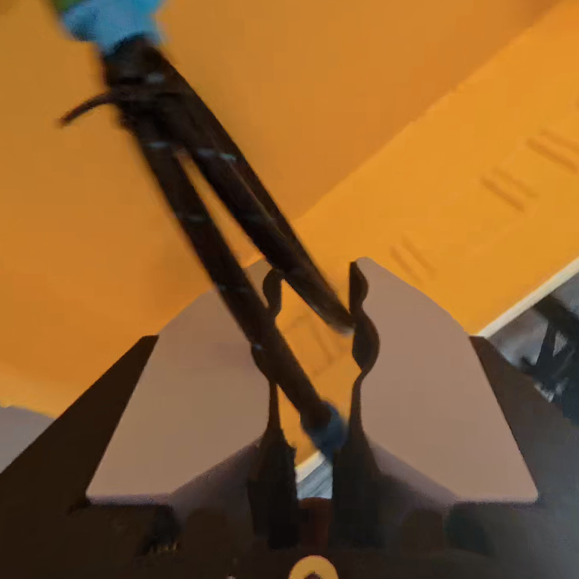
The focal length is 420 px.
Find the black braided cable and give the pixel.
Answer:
(195, 219)

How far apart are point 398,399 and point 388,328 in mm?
21

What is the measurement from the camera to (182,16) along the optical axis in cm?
14.5

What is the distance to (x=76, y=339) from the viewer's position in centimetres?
19.3

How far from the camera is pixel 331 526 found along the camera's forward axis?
0.109 meters

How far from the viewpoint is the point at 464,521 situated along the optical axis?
0.199ft

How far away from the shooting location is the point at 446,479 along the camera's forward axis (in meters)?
0.064

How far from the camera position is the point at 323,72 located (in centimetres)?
17.1

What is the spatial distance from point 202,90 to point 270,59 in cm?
2.8

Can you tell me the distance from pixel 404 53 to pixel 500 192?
7.2 centimetres

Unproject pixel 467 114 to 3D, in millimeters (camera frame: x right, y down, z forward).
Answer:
(83, -80, 187)

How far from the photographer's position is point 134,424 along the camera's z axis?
7.6cm

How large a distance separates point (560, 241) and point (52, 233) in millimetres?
193

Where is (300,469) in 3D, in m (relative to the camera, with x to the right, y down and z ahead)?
(0.005, 0.064, 0.151)

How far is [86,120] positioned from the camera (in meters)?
0.156
